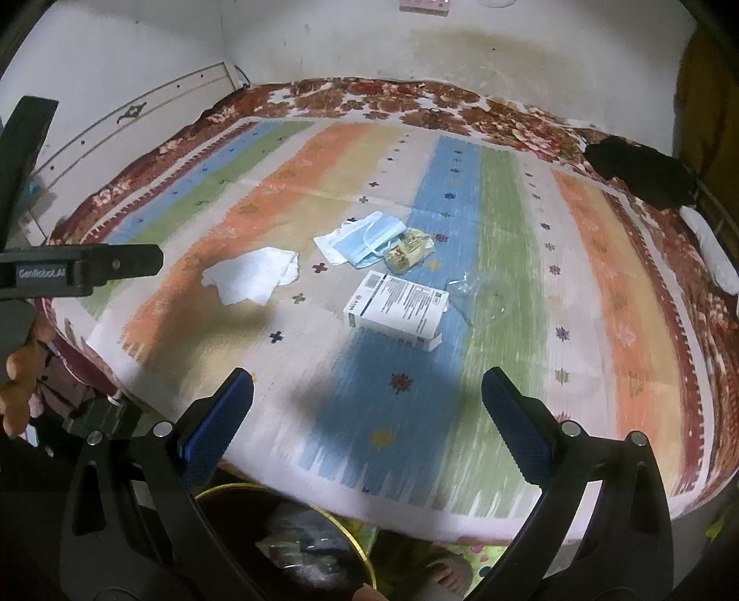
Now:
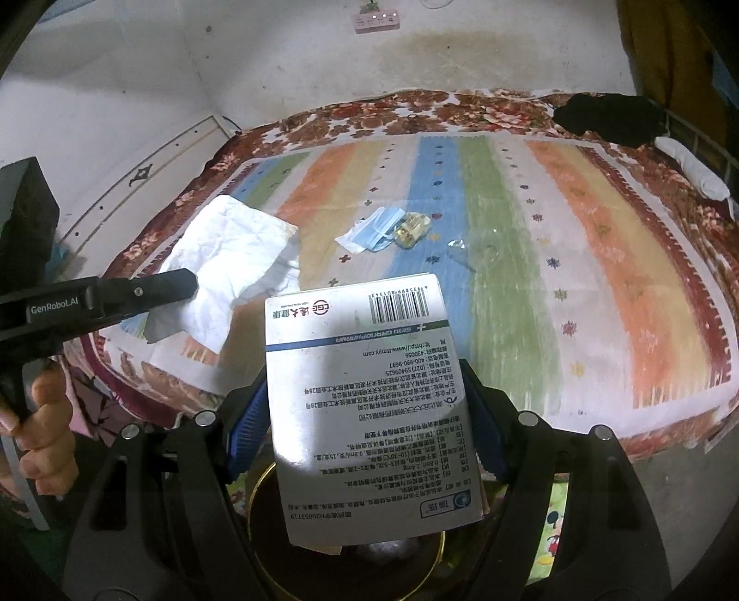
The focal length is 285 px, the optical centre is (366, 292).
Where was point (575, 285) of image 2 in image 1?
[579, 366]
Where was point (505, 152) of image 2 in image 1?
[528, 177]
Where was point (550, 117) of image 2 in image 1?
[581, 151]
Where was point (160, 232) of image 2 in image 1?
[135, 180]
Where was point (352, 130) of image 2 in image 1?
[366, 109]
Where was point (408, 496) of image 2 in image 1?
moved
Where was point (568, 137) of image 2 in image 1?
[595, 179]
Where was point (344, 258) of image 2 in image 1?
[319, 267]
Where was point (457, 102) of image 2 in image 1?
[487, 108]
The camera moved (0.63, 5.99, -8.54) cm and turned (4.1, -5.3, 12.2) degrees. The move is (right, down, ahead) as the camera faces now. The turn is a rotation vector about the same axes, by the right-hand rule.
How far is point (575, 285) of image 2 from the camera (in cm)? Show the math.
Same point in image 1: (579, 366)
Lens distortion: too large to triangulate
Estimated depth ≈ 32.3 cm
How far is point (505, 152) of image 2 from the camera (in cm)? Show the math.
Same point in image 1: (528, 177)
Lens distortion: too large to triangulate
Estimated depth ≈ 63.8 cm
